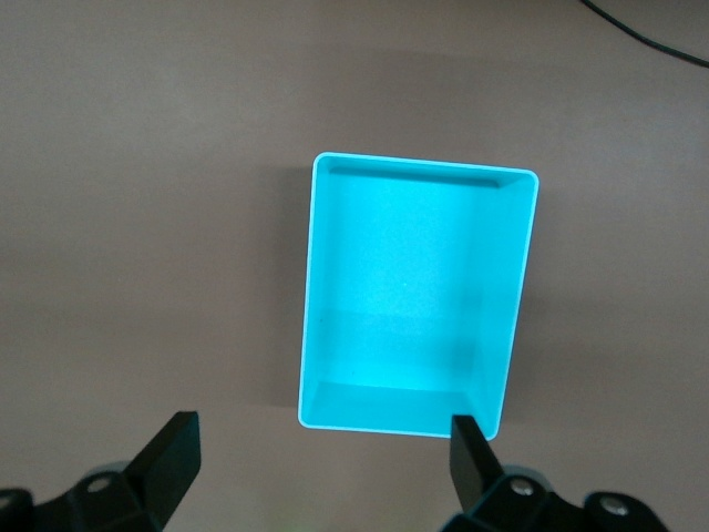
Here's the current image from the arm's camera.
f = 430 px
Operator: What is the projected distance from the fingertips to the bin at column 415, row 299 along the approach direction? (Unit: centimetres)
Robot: 41.7
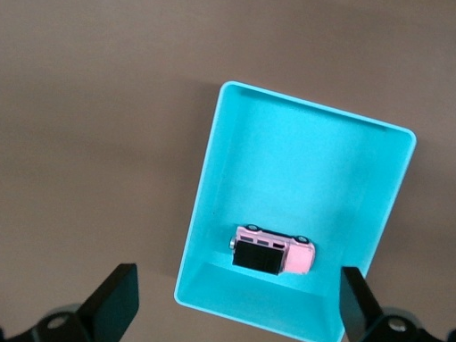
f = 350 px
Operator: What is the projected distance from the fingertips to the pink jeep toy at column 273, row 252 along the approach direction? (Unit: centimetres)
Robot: 33.2
